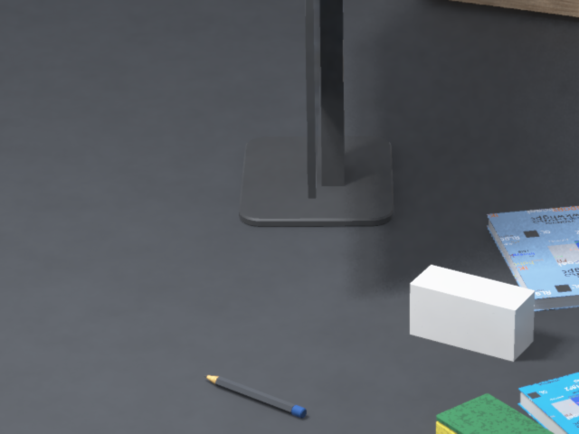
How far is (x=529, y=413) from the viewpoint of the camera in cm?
213.2

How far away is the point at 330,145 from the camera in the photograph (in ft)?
8.31

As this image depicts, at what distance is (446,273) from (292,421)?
246 millimetres

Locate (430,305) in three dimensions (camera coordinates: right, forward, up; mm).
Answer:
(138, 2245, -86)

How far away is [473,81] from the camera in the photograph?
9.321 feet

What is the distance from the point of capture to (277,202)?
2.52 m

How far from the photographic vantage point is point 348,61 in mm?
2905

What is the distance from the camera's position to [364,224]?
8.151 feet

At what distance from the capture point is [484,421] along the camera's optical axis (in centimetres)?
207.6

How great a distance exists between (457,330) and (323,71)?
0.39 metres

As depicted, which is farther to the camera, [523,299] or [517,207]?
[517,207]

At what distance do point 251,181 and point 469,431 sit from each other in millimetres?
597

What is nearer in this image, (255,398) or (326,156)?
(255,398)

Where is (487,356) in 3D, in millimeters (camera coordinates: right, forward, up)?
(193, 2230, -136)

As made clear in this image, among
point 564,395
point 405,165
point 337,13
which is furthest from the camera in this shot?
point 405,165

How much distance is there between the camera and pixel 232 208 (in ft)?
8.31

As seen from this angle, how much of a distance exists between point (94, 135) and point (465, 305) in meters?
0.66
